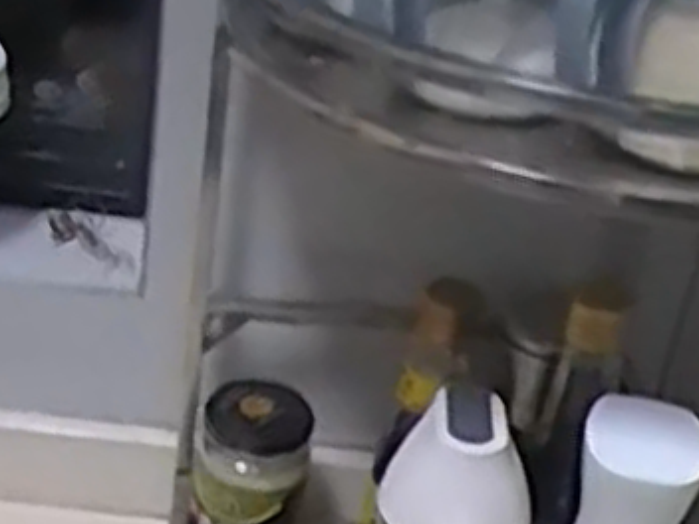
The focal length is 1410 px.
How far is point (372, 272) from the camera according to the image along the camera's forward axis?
76.7 centimetres

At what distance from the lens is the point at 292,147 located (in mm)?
732

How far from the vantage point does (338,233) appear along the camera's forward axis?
0.755 m

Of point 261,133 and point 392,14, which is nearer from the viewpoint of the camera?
point 392,14

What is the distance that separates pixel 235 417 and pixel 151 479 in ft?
0.364

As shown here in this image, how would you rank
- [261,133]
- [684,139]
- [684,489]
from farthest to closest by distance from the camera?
[261,133]
[684,489]
[684,139]

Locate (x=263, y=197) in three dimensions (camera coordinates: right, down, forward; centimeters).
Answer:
(-4.6, -3.5, 75.3)

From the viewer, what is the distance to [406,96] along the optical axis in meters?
0.582

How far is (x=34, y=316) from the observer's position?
0.828 m

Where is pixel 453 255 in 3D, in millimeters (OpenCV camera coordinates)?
(55, -4, 749)

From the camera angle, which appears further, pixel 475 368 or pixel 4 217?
pixel 4 217

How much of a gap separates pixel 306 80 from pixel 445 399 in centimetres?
15.4

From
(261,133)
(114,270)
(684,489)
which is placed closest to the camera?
(684,489)

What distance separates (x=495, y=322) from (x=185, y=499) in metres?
0.204

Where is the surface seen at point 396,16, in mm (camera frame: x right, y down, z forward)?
(19, -100, 577)

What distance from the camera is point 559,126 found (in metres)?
0.570

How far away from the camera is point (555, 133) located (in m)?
0.573

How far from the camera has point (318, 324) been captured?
0.794m

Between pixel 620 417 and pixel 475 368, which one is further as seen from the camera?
pixel 475 368

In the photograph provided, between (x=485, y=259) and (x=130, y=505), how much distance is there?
275 mm

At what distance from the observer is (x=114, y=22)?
1.008 meters

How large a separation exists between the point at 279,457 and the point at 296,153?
0.161m

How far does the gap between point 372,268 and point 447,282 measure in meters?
0.045
